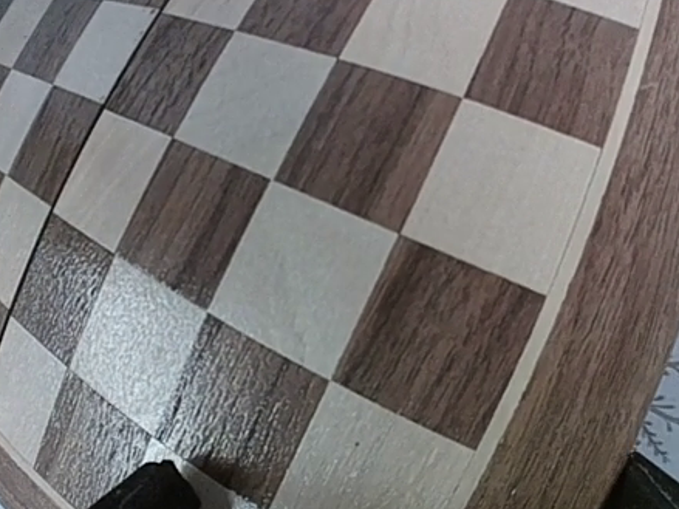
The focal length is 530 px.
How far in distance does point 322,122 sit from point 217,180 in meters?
0.026

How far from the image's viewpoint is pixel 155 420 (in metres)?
0.106

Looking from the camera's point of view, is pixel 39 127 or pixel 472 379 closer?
pixel 472 379

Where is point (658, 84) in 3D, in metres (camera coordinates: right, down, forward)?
(0.063, -0.033, 0.087)

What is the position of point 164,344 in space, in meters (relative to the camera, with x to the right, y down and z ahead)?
(-0.038, 0.019, 0.109)

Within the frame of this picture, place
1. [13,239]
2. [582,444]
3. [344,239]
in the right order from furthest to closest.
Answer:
[13,239]
[344,239]
[582,444]

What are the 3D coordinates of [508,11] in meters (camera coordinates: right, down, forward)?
(0.036, -0.052, 0.100)

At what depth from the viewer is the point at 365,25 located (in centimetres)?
11.0

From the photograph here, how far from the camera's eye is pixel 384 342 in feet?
0.311

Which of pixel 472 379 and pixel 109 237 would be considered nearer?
pixel 472 379

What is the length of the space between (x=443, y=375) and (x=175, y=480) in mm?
58

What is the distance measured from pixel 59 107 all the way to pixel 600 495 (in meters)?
0.164

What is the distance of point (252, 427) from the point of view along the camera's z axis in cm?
9.9

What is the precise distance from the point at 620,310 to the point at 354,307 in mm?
48

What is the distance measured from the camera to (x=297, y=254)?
0.103 m

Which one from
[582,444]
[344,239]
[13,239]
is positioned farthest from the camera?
[13,239]

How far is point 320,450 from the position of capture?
0.094m

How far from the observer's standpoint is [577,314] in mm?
85

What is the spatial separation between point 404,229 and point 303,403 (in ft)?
0.124

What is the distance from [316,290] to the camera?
10.1 centimetres

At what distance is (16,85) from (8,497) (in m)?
0.126

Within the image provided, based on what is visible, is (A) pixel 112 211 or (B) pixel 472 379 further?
(A) pixel 112 211

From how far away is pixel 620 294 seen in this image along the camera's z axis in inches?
3.25
